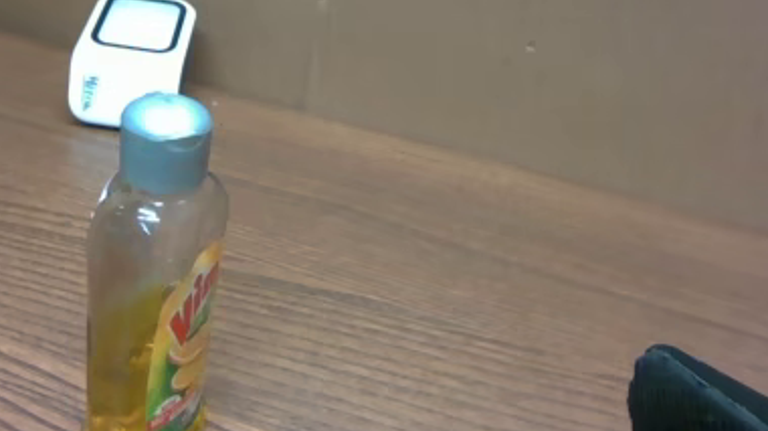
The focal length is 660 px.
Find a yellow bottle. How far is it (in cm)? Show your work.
Position in the image: (164, 205)
Endpoints: (90, 286), (212, 300)
Apparent size = √((212 − 90)² + (300 − 286)²) = 123 px
True size ≈ 4.4 cm
Distance from the camera = focal length × true size ÷ apparent size = 660 × 4.4 ÷ 123 = 23.6 cm
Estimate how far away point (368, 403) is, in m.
0.335
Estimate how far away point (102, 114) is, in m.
0.545
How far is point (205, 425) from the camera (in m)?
0.306
